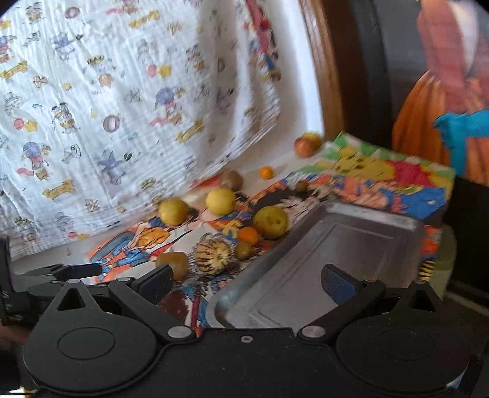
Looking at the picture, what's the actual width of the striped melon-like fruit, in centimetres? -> The striped melon-like fruit: about 5.1cm.
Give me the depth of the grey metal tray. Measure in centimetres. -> I'd estimate 27.3cm.
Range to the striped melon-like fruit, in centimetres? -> About 29.9cm.
